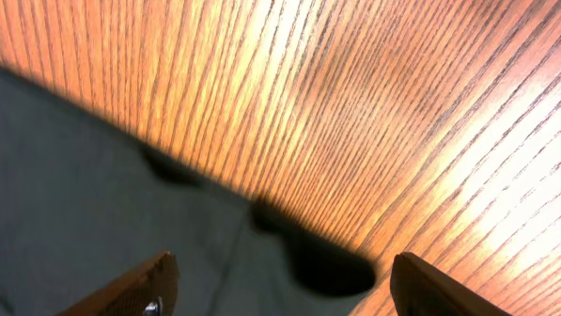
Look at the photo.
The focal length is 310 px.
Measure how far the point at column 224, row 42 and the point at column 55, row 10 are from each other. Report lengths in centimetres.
About 11.1 cm.
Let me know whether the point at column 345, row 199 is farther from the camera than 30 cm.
No.
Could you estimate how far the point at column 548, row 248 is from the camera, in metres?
Its depth is about 0.160 m.
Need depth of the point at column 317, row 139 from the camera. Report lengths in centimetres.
It's roughly 17.1 cm from the lens.
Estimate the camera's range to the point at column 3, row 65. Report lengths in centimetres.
The depth is 21.9 cm.
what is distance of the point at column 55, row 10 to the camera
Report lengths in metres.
It's about 0.183 m away.
